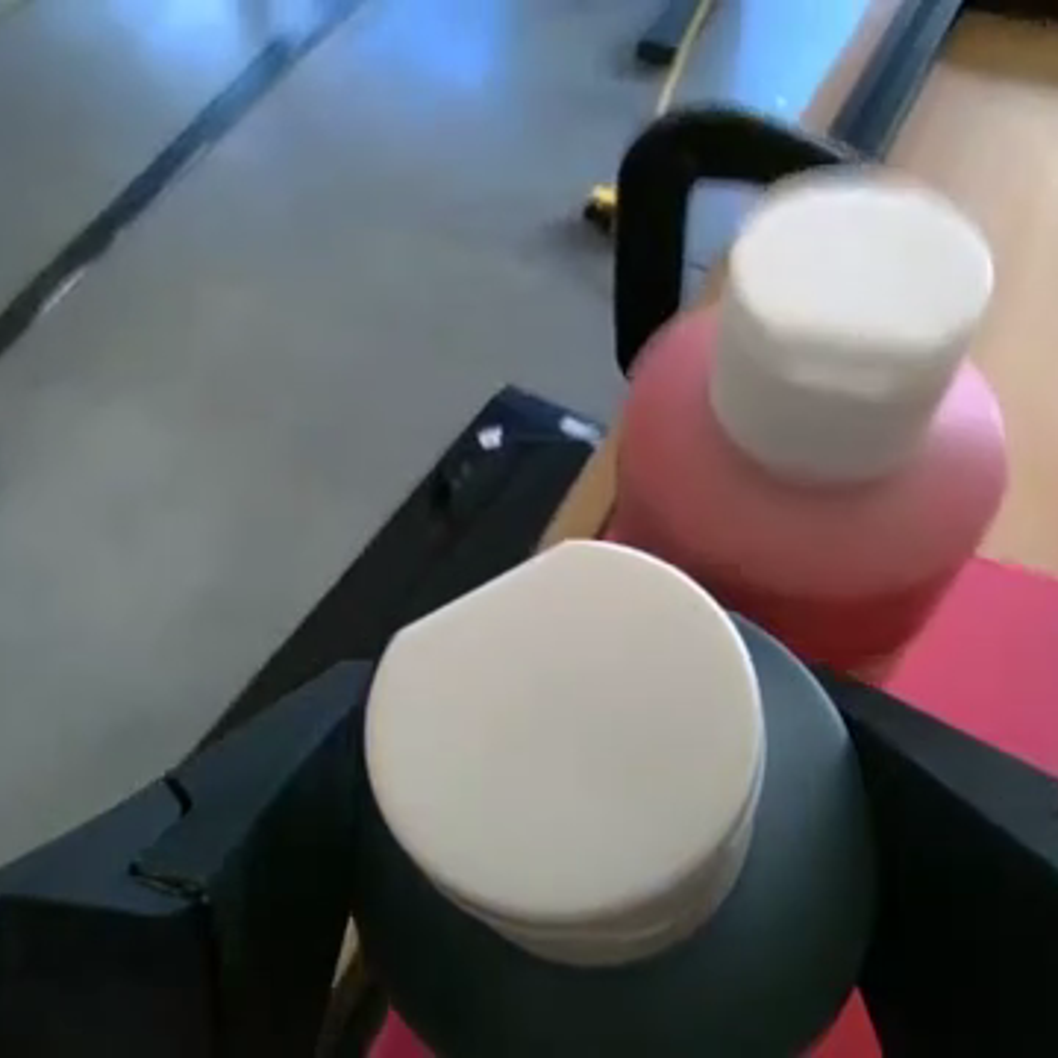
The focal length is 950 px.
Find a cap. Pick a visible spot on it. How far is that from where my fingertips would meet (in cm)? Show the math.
Where the fingertips would meet: pixel (579, 704), depth ≈ 11.0 cm
Cap: pixel (856, 295), depth ≈ 10.0 cm
Forward = object depth − fingertip depth = 10.0 − 11.0 = -1.0 cm
Right of the fingertips ≈ 2.8 cm
Down from the fingertips ≈ -4.5 cm
Total distance = √(forward² + right² + down²) = √((-1.0)² + 2.8² + (-4.5)²) = 5.4 cm
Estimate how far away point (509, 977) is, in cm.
7.8
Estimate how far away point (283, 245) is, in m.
1.60
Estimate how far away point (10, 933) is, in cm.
4.0
